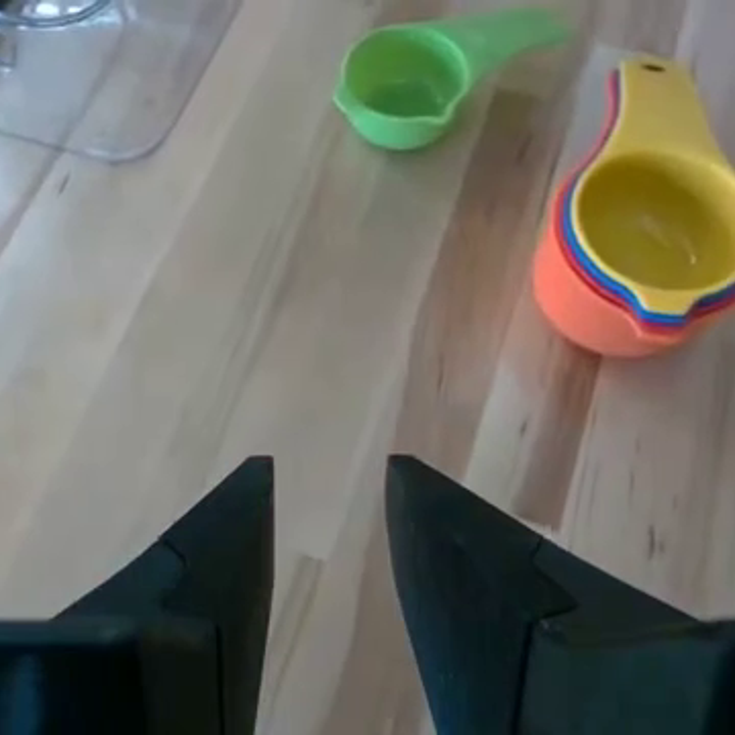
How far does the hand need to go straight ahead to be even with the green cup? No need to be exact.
29 centimetres
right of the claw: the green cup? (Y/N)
Y
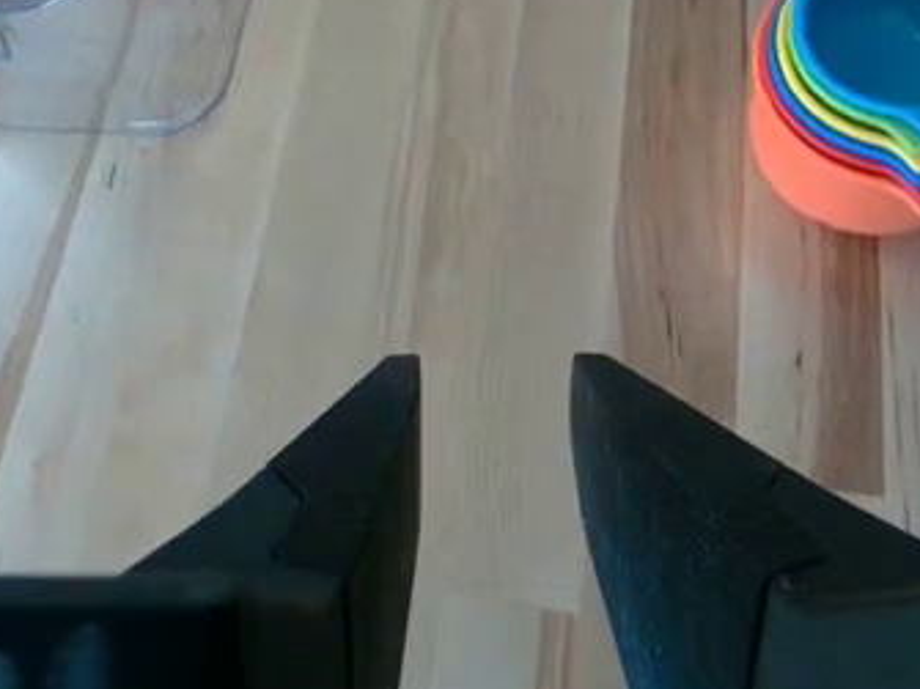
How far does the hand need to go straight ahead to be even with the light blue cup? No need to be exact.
18 centimetres
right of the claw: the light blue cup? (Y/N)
Y
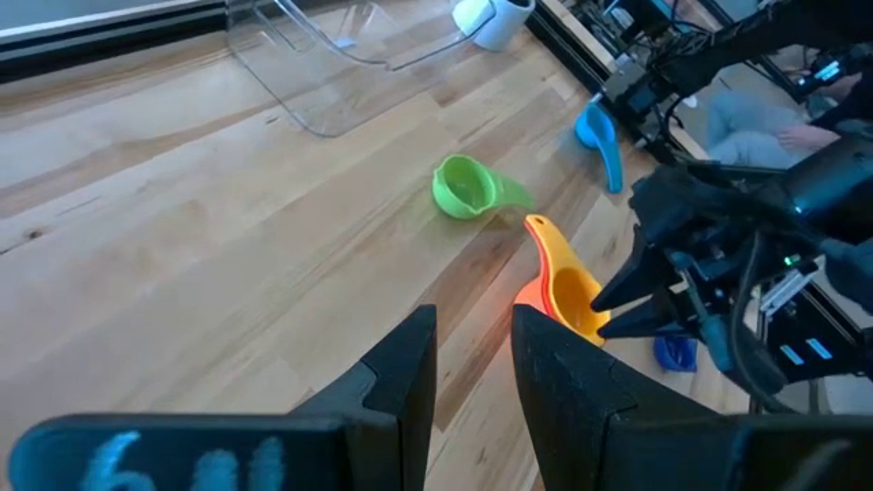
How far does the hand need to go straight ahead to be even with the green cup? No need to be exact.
37 centimetres
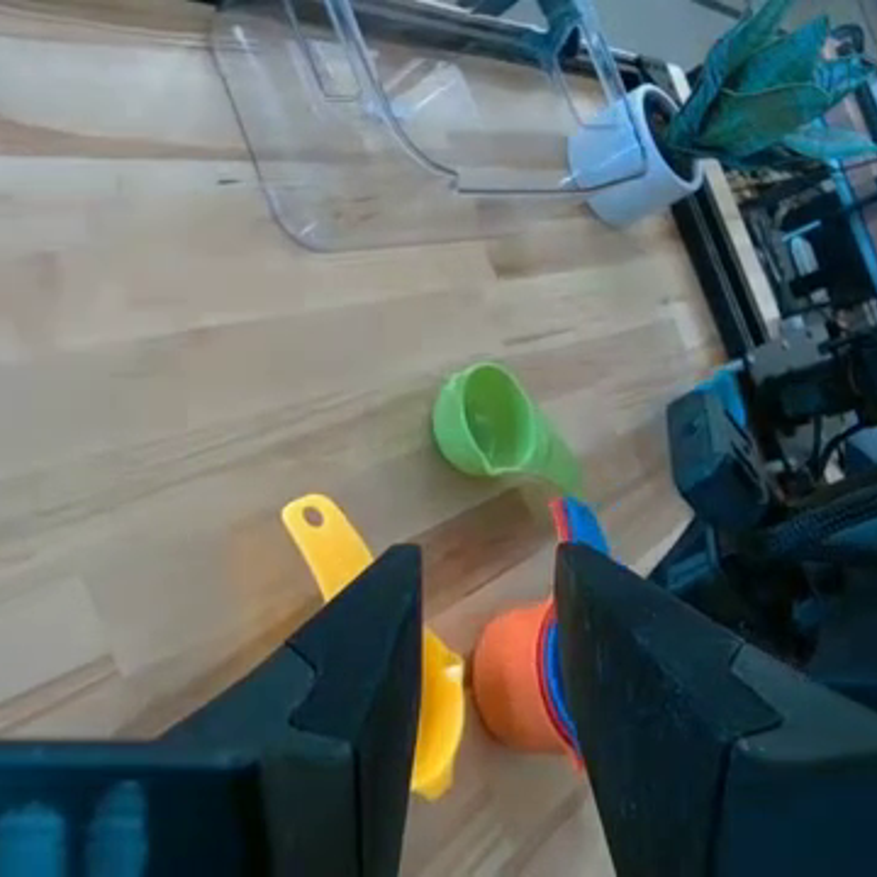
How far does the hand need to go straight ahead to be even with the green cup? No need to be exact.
36 centimetres
